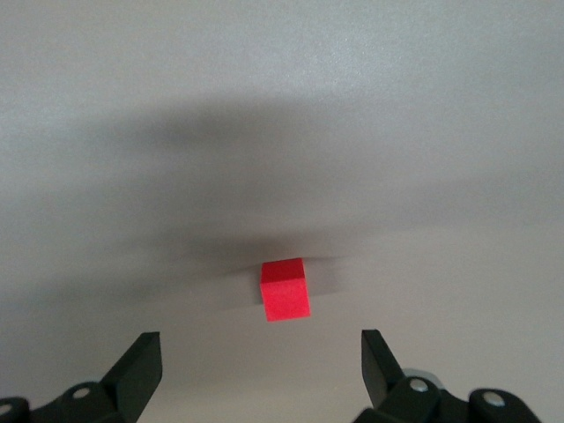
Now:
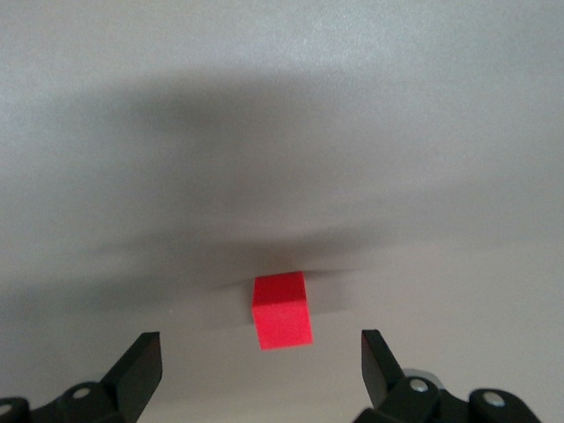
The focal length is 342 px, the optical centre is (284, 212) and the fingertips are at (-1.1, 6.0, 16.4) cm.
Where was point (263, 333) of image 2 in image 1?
[269, 306]
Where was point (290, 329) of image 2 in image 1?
[292, 302]
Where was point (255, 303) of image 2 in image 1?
[262, 282]
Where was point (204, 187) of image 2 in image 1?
[217, 190]
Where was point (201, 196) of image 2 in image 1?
[214, 198]
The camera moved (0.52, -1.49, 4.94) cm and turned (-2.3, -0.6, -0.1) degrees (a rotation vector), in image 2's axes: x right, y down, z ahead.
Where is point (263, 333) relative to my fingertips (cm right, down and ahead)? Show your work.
Same point in image 1: (269, 306)
Lens distortion: small
With the camera's turn undone = (269, 306) rotated by (2.3, 0.6, 0.1) degrees = (273, 291)
Shift in y = 291 - 333 = -42 px
Pixels from centre = 291 - 212 = 79 px
Depth = (focal length * move down - pixels from centre * move ahead) / shift = (342 * (-1.49) - 79 * 4.94) / (-42) = (-509.58 - 390.26) / (-42) = -899.84 / (-42) = 21.4 cm
Right of the camera = (x - centre x) * depth / focal length = (263 - 284) * 21.4 / 342 = -1.3 cm
Down from the camera = (y - centre y) * depth / focal length = (333 - 212) * 21.4 / 342 = 7.6 cm
Offset = (right, down, depth) - fingertips = (-1.3, 7.6, 21.4) - (-1.1, 6.0, 16.4) = (-0.2, 1.6, 5.0) cm
Between the fingers? no
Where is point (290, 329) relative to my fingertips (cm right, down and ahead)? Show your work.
Same point in image 1: (292, 302)
Lens distortion: small
With the camera's turn undone = (292, 302) rotated by (2.3, 0.6, 0.1) degrees = (295, 288)
Shift in y = 288 - 329 = -41 px
Pixels from centre = 288 - 212 = 76 px
Depth = (focal length * move down - pixels from centre * move ahead) / shift = (342 * (-1.49) - 76 * 4.94) / (-41) = (-509.58 - 375.44) / (-41) = -885.02 / (-41) = 21.6 cm
Right of the camera = (x - centre x) * depth / focal length = (290 - 284) * 21.6 / 342 = 0.4 cm
Down from the camera = (y - centre y) * depth / focal length = (329 - 212) * 21.6 / 342 = 7.4 cm
Offset = (right, down, depth) - fingertips = (0.4, 7.4, 21.6) - (-1.1, 6.0, 16.4) = (1.5, 1.4, 5.2) cm
Between the fingers? no
